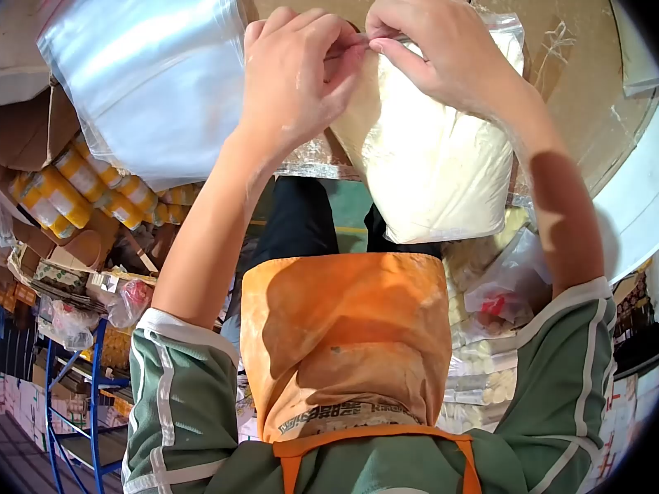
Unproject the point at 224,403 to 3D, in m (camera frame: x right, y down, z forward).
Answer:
(-0.103, 0.163, 0.207)

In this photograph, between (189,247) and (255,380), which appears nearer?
(189,247)

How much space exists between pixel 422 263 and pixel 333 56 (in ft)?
1.23

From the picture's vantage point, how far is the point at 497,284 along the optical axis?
2.182ft

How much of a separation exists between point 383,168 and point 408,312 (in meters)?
0.26

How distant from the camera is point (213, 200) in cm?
18.8

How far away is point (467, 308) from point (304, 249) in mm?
837

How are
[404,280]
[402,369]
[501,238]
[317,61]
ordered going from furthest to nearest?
[501,238], [404,280], [402,369], [317,61]

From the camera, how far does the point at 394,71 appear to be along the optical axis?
0.17 metres

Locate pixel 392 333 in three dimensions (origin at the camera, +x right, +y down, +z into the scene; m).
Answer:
(0.103, 0.142, 0.389)

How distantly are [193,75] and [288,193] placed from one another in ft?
1.01

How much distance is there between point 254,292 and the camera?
0.43m

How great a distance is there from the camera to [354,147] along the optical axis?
24.3 cm

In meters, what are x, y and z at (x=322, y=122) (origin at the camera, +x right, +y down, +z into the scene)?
(-0.004, -0.092, 0.172)

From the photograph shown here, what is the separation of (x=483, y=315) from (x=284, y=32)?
1164mm

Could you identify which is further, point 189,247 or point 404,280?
point 404,280

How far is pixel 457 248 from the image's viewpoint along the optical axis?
47.99 inches

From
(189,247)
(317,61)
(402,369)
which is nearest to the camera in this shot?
(317,61)

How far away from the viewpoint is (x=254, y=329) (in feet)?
1.34

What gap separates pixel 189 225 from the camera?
202mm

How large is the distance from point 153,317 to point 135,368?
7.2cm

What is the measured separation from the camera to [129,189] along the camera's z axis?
65.8 cm

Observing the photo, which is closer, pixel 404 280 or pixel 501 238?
pixel 404 280
